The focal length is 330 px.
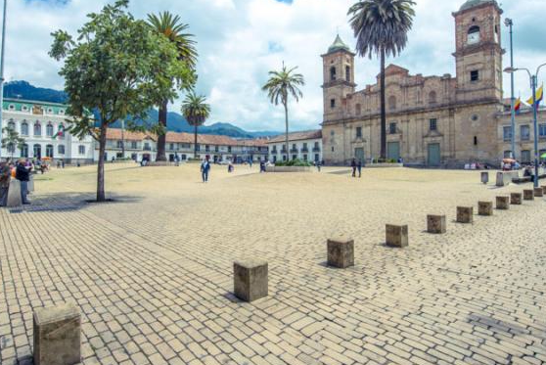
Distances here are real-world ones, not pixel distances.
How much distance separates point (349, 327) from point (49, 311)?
304 cm

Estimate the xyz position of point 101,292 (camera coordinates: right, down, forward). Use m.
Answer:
(-2.40, 1.52, 4.58)

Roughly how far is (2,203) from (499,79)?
60816mm

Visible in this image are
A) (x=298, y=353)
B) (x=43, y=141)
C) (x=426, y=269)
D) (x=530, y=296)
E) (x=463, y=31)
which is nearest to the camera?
(x=298, y=353)

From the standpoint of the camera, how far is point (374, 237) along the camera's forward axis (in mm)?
8010

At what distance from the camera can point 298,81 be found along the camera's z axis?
4552cm

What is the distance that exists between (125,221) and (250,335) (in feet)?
23.3

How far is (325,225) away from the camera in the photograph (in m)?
9.19

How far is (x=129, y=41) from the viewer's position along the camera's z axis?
484 inches

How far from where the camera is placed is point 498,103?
49769 millimetres

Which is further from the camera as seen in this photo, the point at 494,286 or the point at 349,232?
the point at 349,232

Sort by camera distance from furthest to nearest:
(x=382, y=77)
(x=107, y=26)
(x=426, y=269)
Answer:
(x=382, y=77)
(x=107, y=26)
(x=426, y=269)

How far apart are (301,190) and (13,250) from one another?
1516 centimetres

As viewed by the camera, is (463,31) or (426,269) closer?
(426,269)

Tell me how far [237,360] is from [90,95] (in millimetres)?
12383

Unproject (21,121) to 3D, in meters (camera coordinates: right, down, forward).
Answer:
(-51.74, -12.49, 64.11)

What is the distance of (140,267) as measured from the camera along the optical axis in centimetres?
557

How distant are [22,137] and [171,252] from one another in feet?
251

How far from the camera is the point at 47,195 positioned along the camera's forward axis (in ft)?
52.1

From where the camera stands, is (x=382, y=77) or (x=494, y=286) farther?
(x=382, y=77)

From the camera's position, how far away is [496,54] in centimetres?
4983

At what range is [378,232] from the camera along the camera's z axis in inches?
335

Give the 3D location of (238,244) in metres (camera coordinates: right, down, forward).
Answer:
(-0.76, 1.29, 7.12)
